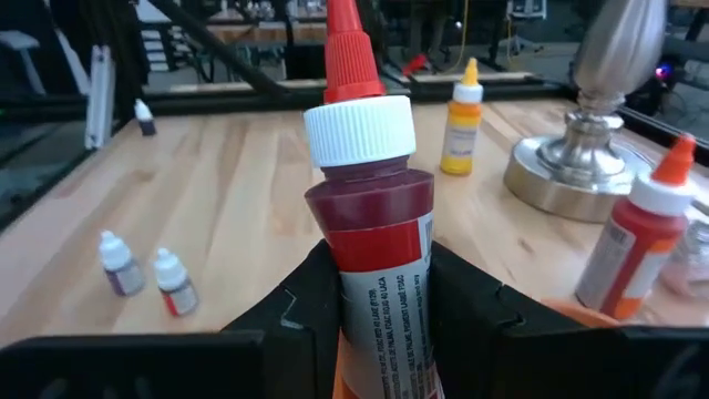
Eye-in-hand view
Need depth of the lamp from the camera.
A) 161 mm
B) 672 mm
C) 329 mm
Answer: C)
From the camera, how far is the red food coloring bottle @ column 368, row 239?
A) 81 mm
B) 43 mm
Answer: A)
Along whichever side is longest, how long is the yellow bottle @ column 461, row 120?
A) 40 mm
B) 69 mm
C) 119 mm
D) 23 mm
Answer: C)
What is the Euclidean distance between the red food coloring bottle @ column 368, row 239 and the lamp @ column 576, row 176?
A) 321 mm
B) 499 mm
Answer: A)
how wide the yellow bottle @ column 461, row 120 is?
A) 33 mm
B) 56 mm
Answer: A)
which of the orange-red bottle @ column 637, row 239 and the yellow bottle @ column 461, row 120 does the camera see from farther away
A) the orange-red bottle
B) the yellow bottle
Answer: B)
